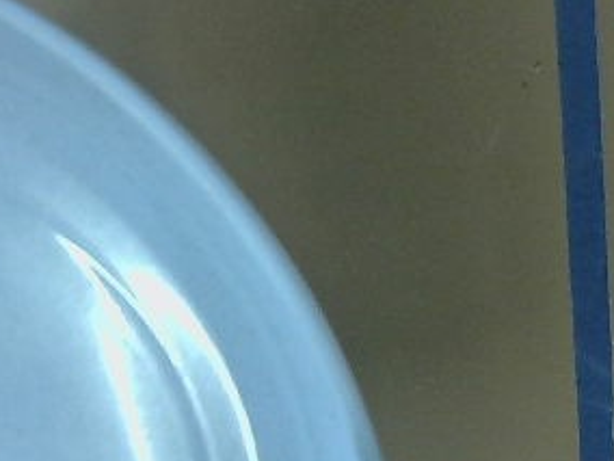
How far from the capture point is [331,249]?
0.281 m

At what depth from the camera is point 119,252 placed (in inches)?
7.18

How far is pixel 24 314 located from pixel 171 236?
36mm

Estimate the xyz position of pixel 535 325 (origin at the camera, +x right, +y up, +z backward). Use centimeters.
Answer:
(6.3, -2.6, -27.6)

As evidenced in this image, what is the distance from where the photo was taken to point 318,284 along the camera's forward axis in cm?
28.4

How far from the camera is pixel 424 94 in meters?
0.266

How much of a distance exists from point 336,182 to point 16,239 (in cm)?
11.0

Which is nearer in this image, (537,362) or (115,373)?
(115,373)

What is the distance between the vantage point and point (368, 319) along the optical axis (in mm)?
284

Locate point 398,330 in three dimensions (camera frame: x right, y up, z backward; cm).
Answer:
(2.6, -2.8, -28.3)

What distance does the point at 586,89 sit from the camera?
25.8 centimetres

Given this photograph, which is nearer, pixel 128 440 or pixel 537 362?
pixel 128 440

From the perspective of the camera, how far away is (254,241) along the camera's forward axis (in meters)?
0.176

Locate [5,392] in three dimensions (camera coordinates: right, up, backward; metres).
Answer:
(-0.058, -0.031, -0.194)

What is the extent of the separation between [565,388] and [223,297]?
138 millimetres

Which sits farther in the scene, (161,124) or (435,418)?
(435,418)

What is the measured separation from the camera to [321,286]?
28.4 centimetres

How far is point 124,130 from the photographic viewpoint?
16.8 centimetres

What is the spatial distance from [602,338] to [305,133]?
0.099 metres

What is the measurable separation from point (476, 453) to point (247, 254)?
14.3 centimetres

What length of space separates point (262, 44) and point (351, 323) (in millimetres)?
82
